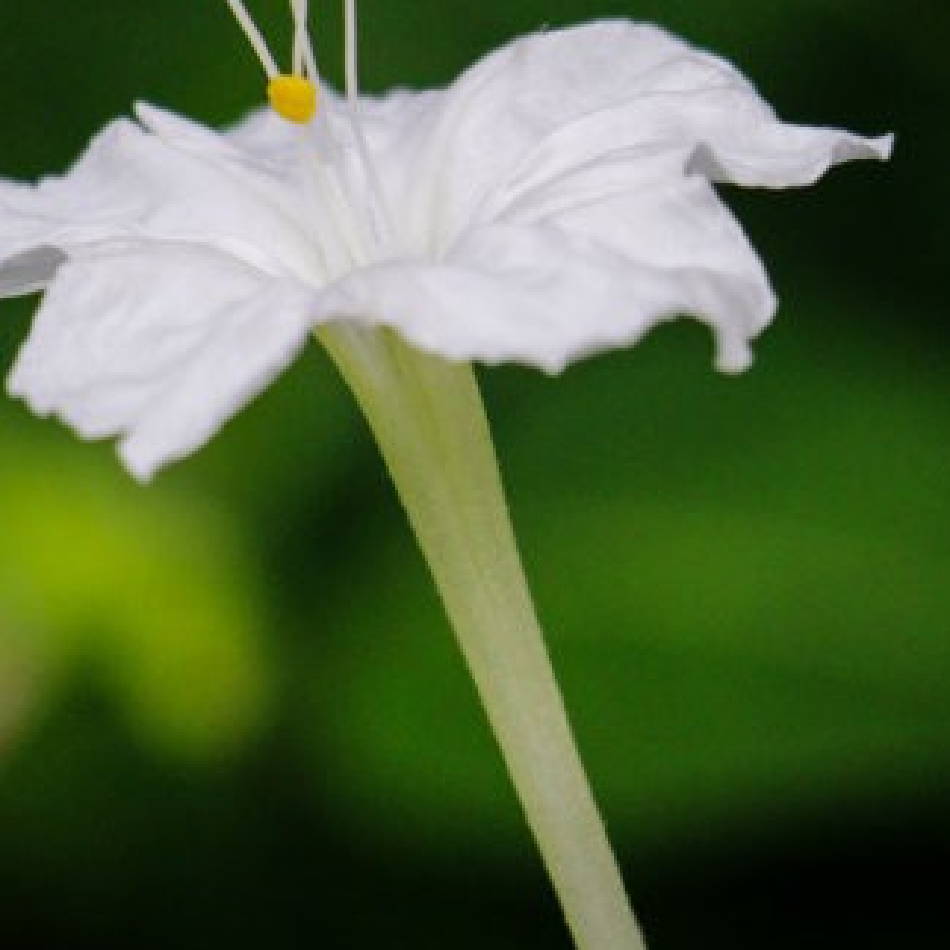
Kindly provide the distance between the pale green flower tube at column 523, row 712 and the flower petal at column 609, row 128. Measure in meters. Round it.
0.02 meters
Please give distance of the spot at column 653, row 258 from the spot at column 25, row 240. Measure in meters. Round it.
0.02 meters
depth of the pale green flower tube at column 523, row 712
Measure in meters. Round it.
0.17 meters
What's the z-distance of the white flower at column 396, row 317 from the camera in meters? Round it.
0.16 meters
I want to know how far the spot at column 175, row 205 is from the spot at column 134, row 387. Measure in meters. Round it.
0.01 meters
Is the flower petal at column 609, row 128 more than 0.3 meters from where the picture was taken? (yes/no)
No
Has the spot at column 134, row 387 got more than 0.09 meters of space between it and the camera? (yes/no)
Yes
